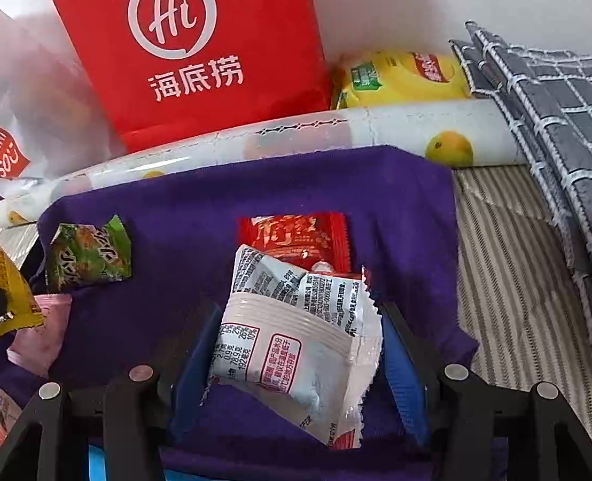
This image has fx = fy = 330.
1. Tell me the distance between the camera and the spot at pixel (169, 421). (Unit: centimetres) Tell me briefly.
6.5 cm from the camera.
2. Let me know the depth of the spot at pixel (502, 160). (Unit: centimetres) Tell me briefly.
Roughly 22.4 cm from the viewpoint.
3. Quick one: depth of the spot at pixel (330, 380)? (Unit: centimetres) Tell me briefly.
Close to 9.7 cm.
4. How far from the spot at pixel (330, 380) is the spot at pixel (199, 155)? (Unit: centimetres) Answer in a sentence.
That's roughly 21.1 cm.
5. Tell me the distance between the camera and the spot at pixel (316, 183). (Unit: centimetres) Tell me briefly.
Looks like 23.4 cm.
6. Say whether the spot at pixel (199, 155) is located less than 10 cm from the camera that shot this. (Y/N)
N
7. farther from camera: the spot at pixel (413, 15) or the spot at pixel (163, 307)? Answer in a sentence.
The more distant is the spot at pixel (413, 15).
